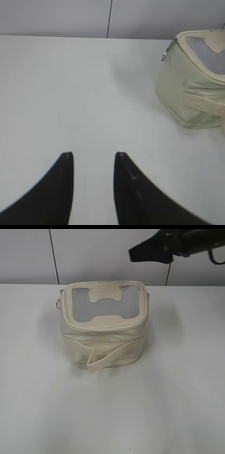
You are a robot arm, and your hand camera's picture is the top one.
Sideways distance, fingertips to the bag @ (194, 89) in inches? 7 inches right
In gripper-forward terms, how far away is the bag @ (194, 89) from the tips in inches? 12 inches
